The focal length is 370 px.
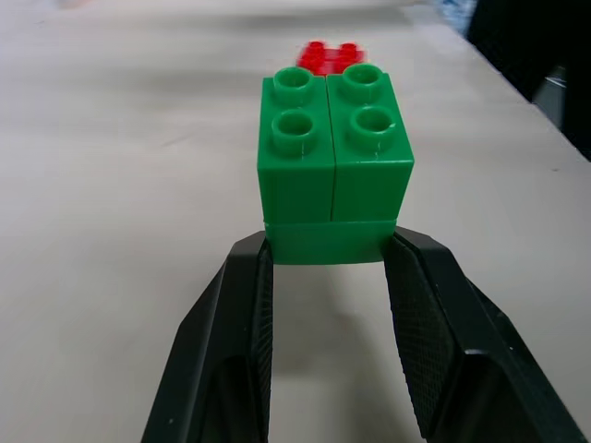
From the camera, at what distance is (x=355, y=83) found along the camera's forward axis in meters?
0.085

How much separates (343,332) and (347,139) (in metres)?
0.048

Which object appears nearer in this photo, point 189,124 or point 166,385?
point 166,385

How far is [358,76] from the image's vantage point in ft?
0.297

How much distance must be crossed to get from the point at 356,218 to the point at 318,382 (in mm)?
41

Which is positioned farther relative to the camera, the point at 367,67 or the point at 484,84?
the point at 484,84

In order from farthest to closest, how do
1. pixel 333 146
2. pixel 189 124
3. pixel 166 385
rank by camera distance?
pixel 189 124 > pixel 333 146 > pixel 166 385

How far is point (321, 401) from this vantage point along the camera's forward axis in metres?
0.085

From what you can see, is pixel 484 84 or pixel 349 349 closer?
pixel 349 349

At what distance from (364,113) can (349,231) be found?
0.091ft

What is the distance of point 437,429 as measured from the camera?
64 millimetres

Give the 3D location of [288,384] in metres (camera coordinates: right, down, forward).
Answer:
(-0.002, 0.039, 0.088)

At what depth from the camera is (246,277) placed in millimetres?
74

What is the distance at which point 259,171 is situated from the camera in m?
0.078

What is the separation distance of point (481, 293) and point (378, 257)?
1.36 inches

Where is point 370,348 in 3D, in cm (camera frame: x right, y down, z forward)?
(1.9, 3.1, 9.0)

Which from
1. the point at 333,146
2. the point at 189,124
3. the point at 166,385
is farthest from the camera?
the point at 189,124

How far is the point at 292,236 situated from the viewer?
9.0 cm

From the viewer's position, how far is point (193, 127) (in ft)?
0.602

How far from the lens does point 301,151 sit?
0.077 m

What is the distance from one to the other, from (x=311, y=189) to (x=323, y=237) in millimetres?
15

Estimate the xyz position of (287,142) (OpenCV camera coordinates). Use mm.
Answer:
(-2, -17, 76)
